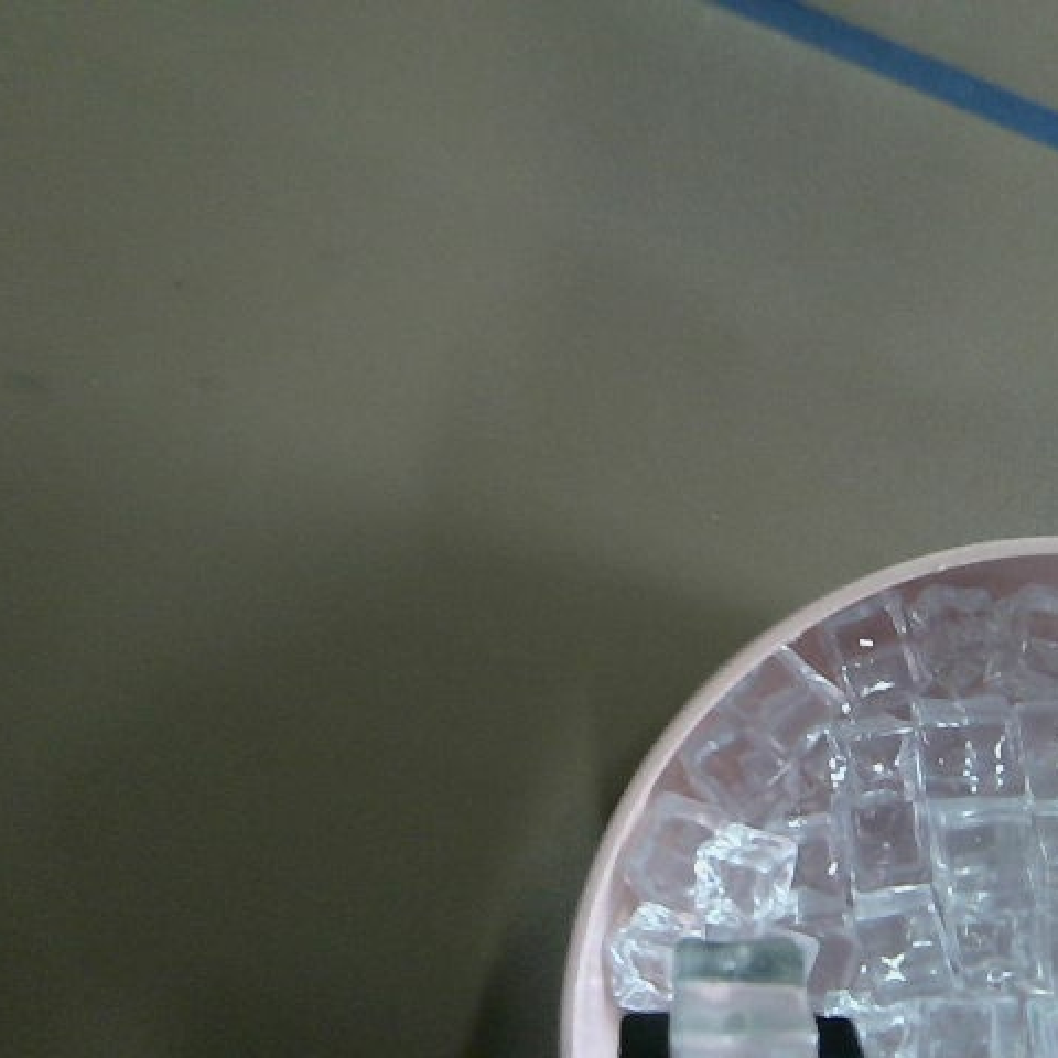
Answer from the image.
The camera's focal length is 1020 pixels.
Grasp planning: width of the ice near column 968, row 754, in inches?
~0.9 inches

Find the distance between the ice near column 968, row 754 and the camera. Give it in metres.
~0.249 metres

